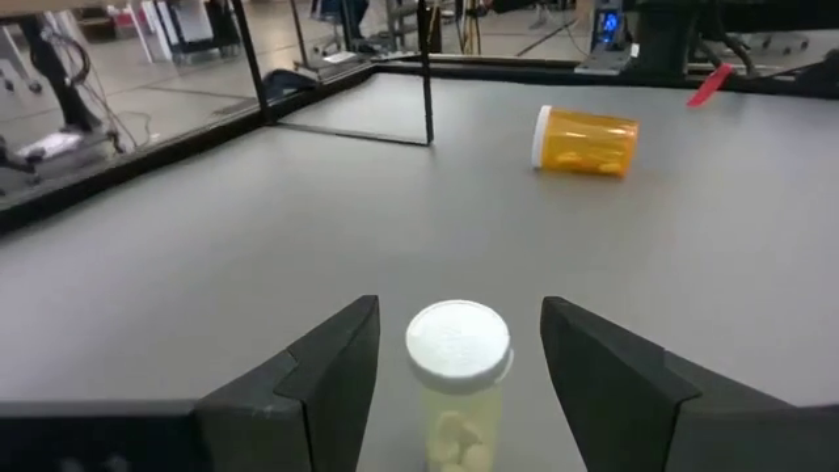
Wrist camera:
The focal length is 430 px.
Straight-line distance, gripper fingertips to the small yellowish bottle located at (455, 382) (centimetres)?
1.8 centimeters

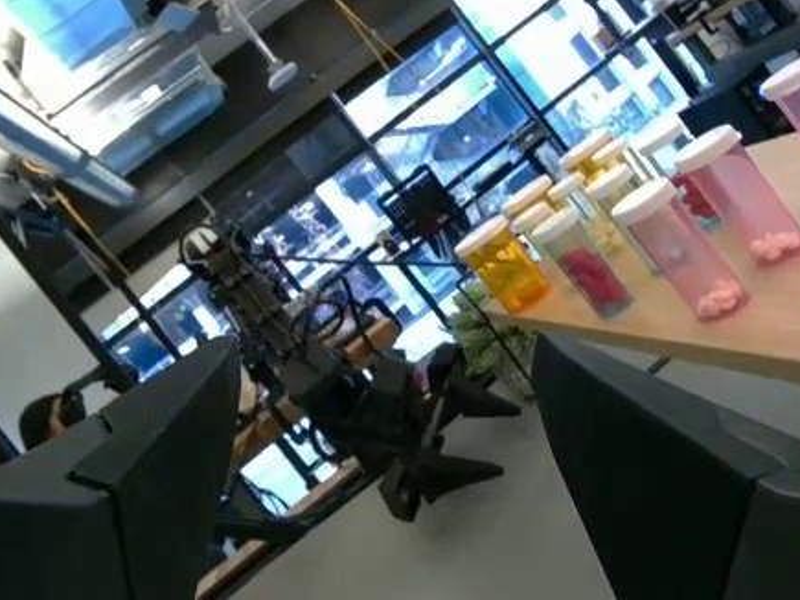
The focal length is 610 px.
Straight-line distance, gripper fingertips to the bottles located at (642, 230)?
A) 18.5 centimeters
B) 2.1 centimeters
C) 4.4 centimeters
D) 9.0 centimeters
A)

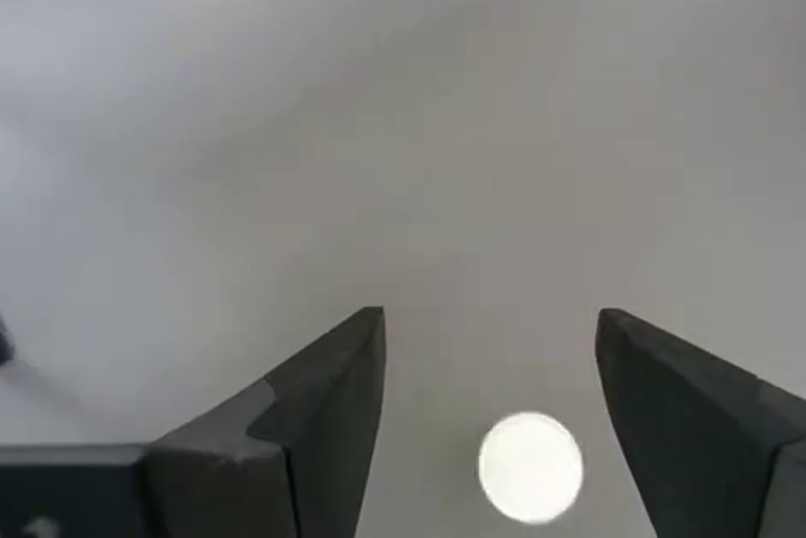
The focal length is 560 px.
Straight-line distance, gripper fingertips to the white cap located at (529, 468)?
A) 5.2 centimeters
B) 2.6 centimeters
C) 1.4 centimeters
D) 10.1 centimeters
A)

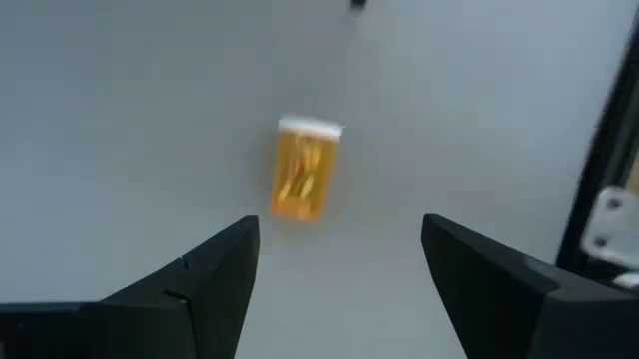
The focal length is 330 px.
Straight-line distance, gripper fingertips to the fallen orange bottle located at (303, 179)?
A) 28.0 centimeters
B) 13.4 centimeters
B)

